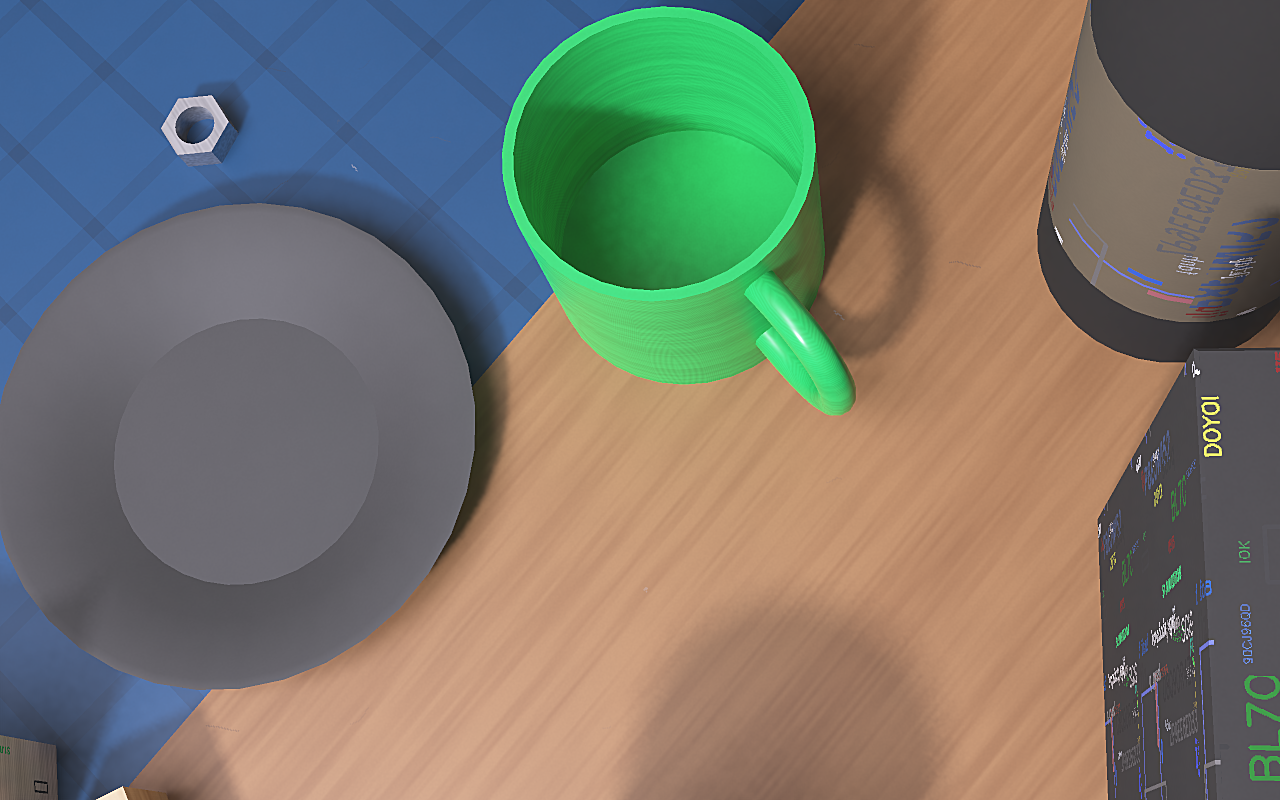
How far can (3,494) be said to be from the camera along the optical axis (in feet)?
1.836

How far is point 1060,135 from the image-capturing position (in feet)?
1.588

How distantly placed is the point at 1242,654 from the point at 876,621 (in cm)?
19.0

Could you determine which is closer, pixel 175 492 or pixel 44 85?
pixel 175 492

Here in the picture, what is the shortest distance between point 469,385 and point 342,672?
92mm

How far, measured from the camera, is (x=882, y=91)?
1.892ft

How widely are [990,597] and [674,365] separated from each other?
0.112 meters

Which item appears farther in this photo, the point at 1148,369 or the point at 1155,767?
the point at 1148,369

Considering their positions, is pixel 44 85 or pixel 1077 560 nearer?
pixel 1077 560

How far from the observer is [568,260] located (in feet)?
1.873

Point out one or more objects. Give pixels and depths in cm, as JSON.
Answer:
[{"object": "mug", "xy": [677, 200], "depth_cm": 57.1}]

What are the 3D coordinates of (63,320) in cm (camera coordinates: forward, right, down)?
(57.3, -17.6, -2.4)

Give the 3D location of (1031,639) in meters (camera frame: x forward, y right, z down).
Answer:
(0.529, 0.111, 0.068)

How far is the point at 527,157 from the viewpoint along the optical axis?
51.5 cm

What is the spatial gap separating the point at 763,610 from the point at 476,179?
0.163 meters

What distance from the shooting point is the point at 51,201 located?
0.604 meters

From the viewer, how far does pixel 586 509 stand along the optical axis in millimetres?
554

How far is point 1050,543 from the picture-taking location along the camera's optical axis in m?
0.535
